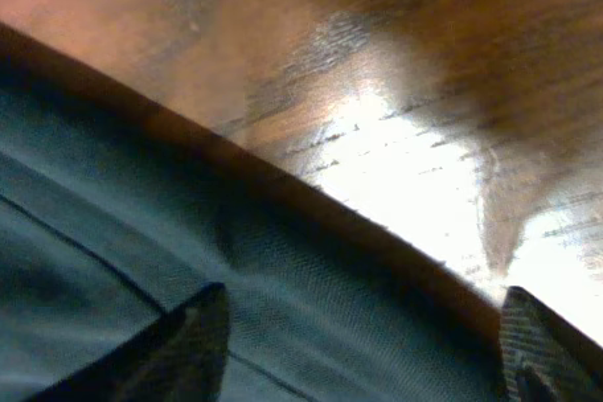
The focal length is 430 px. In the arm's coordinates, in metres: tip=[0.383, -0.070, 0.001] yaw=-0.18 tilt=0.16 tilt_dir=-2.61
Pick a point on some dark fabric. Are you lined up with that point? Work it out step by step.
Dark fabric: pixel (98, 228)
Where the gripper would land: (371, 279)
Offset right in the picture: about -0.073 m
Offset up in the picture: about 0.005 m
Picture right, in the arm's axes = (cos(yaw), sin(yaw)) = (cos(-0.18), sin(-0.18)) = (0.984, -0.179)
Picture up, in the arm's axes = (-sin(yaw), cos(yaw)) = (0.179, 0.984)
Move = offset right * picture right + offset up * picture up = -0.073 * (0.984, -0.179) + 0.005 * (0.179, 0.984) = (-0.071, 0.018) m
New position = tip + move = (0.383, -0.070) + (-0.071, 0.018) = (0.312, -0.052) m
Length of the move = sqrt((-0.071)^2 + 0.018^2) = 0.073 m
Lined up (within 0.02 m)? 0.073 >= 0.02, so no
